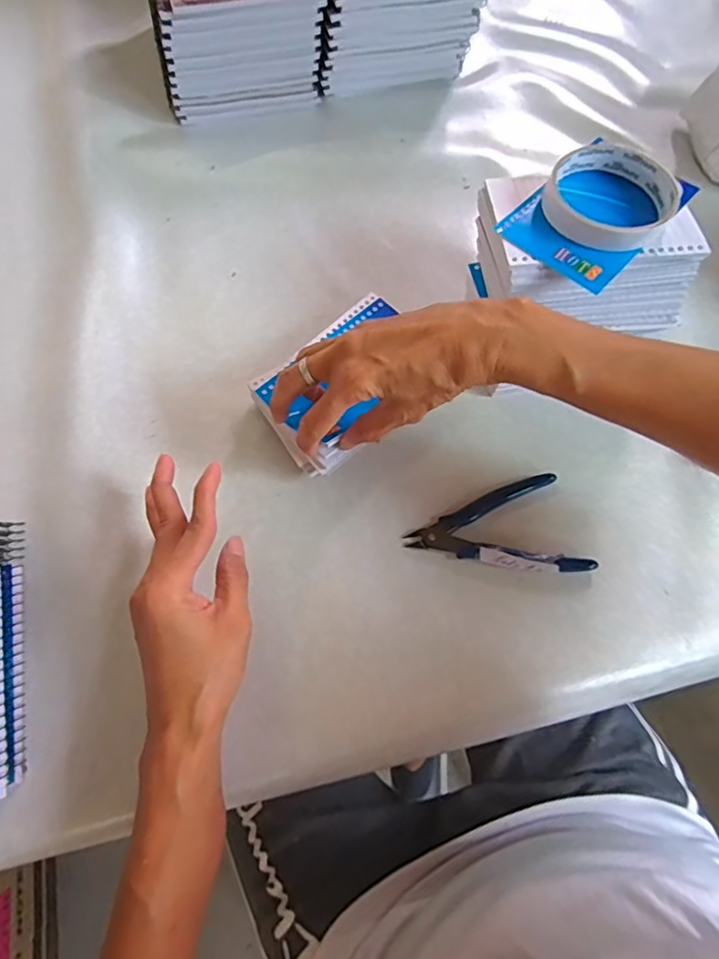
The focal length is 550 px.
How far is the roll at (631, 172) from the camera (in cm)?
36.8
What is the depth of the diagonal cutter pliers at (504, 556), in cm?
38.6
